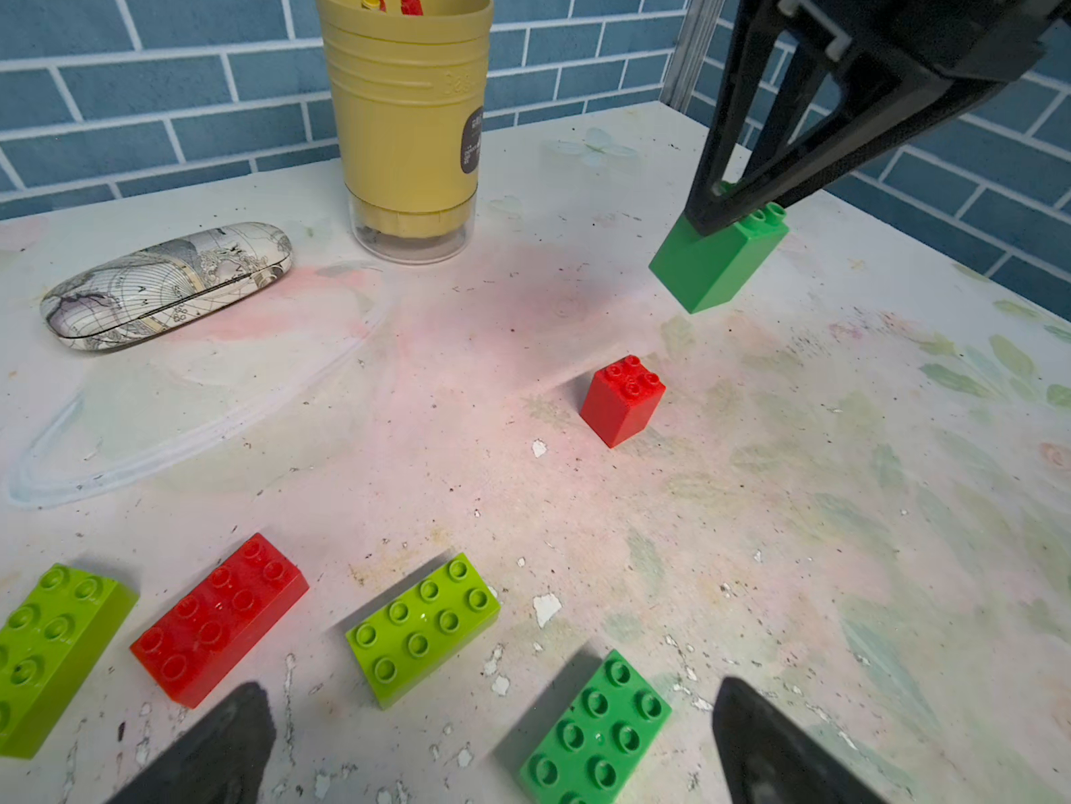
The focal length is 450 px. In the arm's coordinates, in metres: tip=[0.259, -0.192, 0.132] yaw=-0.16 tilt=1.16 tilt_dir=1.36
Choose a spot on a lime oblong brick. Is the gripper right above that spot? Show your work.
Lime oblong brick: pixel (406, 639)
Going straight down, the gripper lands at: (458, 755)
Offset right in the picture ≈ -0.025 m
Offset up in the picture ≈ 0.037 m
Picture right, in the arm's axes = (cos(yaw), sin(yaw)) = (cos(-0.16), sin(-0.16)) = (0.987, -0.159)
Picture up, in the arm's axes = (-sin(yaw), cos(yaw)) = (0.159, 0.987)
Move = offset right × picture right + offset up × picture up = -0.025 × (0.987, -0.159) + 0.037 × (0.159, 0.987) = (-0.019, 0.040) m
Goal = tip + move = (0.259, -0.192) + (-0.019, 0.040) = (0.240, -0.152) m
Length of the move = √((-0.019)² + 0.040²) = 0.044 m
Lined up (within 0.02 m)? 0.044 ≥ 0.02, so no
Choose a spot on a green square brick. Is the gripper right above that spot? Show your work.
Green square brick: pixel (703, 268)
Going straight down, the gripper lands at: (458, 755)
Offset right in the picture ≈ 0.093 m
Offset up in the picture ≈ 0.152 m
Picture right, in the arm's axes = (cos(yaw), sin(yaw)) = (cos(-0.16), sin(-0.16)) = (0.987, -0.159)
Picture up, in the arm's axes = (-sin(yaw), cos(yaw)) = (0.159, 0.987)
Move = offset right × picture right + offset up × picture up = 0.093 × (0.987, -0.159) + 0.152 × (0.159, 0.987) = (0.116, 0.135) m
Goal = tip + move = (0.259, -0.192) + (0.116, 0.135) = (0.375, -0.057) m
Length of the move = √(0.116² + 0.135²) = 0.178 m
Lined up (within 0.02 m)? 0.178 ≥ 0.02, so no
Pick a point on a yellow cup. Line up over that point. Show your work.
Yellow cup: pixel (406, 66)
Going straight down, the gripper lands at: (458, 755)
Offset right in the picture ≈ -0.052 m
Offset up in the picture ≈ 0.317 m
Picture right, in the arm's axes = (cos(yaw), sin(yaw)) = (cos(-0.16), sin(-0.16)) = (0.987, -0.159)
Picture up, in the arm's axes = (-sin(yaw), cos(yaw)) = (0.159, 0.987)
Move = offset right × picture right + offset up × picture up = -0.052 × (0.987, -0.159) + 0.317 × (0.159, 0.987) = (-0.001, 0.321) m
Goal = tip + move = (0.259, -0.192) + (-0.001, 0.321) = (0.258, 0.129) m
Length of the move = √((-0.001)² + 0.321²) = 0.321 m
Lined up already (within 0.02 m)? 0.321 ≥ 0.02, so no
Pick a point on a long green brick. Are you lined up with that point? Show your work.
Long green brick: pixel (2, 709)
Going straight down, the gripper lands at: (458, 755)
Offset right in the picture ≈ -0.177 m
Offset up in the picture ≈ 0.011 m
Picture right, in the arm's axes = (cos(yaw), sin(yaw)) = (cos(-0.16), sin(-0.16)) = (0.987, -0.159)
Picture up, in the arm's axes = (-sin(yaw), cos(yaw)) = (0.159, 0.987)
Move = offset right × picture right + offset up × picture up = -0.177 × (0.987, -0.159) + 0.011 × (0.159, 0.987) = (-0.173, 0.039) m
Goal = tip + move = (0.259, -0.192) + (-0.173, 0.039) = (0.086, -0.153) m
Length of the move = √((-0.173)² + 0.039²) = 0.177 m
Lined up (within 0.02 m)? 0.177 ≥ 0.02, so no
